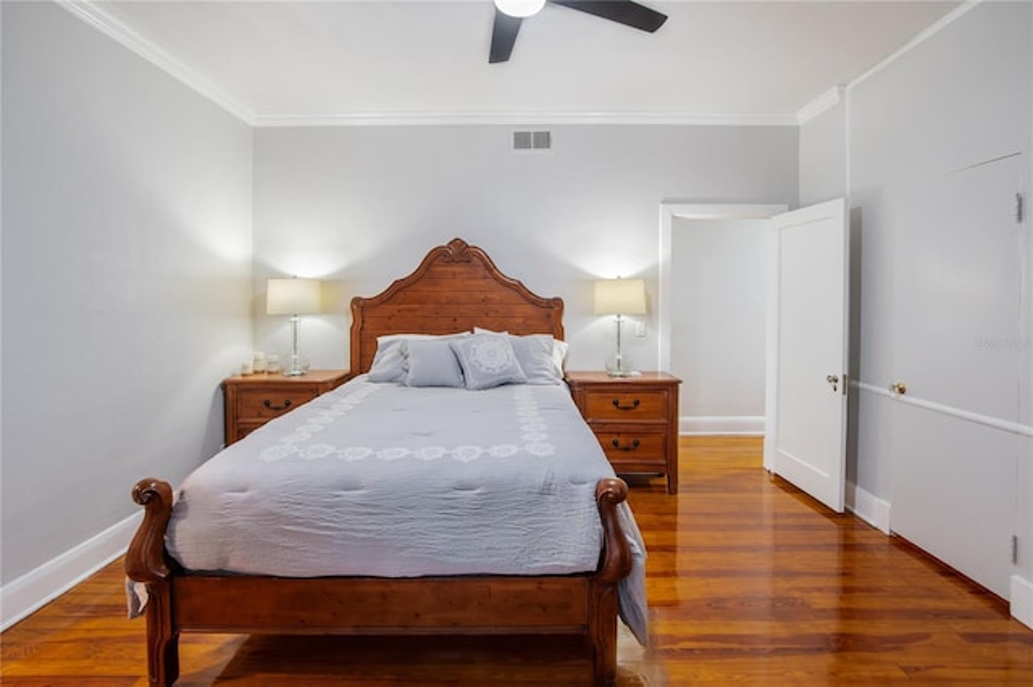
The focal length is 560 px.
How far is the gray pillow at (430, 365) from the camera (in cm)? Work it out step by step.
Opposite edges: (404, 379), (463, 379)
Real size: about 36.7 cm
Apparent size = 463 - 404 = 59 px
Distance = focal length * real size / apparent size = 560 * 36.7 / 59 = 348.3 cm
